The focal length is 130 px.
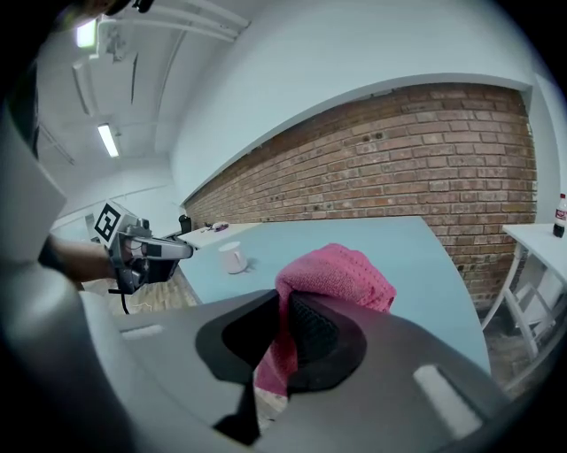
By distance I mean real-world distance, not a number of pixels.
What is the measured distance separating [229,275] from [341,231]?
1.683 feet

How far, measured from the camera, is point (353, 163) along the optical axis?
665 mm

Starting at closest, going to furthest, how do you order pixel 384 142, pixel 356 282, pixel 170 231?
pixel 356 282
pixel 384 142
pixel 170 231

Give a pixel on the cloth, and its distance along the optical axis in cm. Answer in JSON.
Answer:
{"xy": [332, 281], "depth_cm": 9.4}

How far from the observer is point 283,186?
1011 millimetres

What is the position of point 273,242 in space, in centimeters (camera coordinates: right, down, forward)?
(-7.1, 8.7, 67.1)

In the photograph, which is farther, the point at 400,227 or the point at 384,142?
the point at 384,142

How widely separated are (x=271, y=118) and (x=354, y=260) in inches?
38.27

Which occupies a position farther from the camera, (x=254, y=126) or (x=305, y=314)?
(x=254, y=126)

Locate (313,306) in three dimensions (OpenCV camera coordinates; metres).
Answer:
(0.016, 0.052, 0.077)

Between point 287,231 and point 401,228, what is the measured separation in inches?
23.46

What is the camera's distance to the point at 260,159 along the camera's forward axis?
1065 millimetres

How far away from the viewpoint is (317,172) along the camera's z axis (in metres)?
0.812

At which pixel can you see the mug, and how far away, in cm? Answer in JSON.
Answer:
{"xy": [233, 257], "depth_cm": 42.2}

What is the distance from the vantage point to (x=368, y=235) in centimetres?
48.5

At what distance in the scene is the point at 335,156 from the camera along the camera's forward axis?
71.1 cm

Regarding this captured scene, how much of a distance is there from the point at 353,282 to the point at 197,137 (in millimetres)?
2218

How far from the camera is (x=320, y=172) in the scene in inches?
31.56

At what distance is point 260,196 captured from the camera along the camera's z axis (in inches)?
47.35
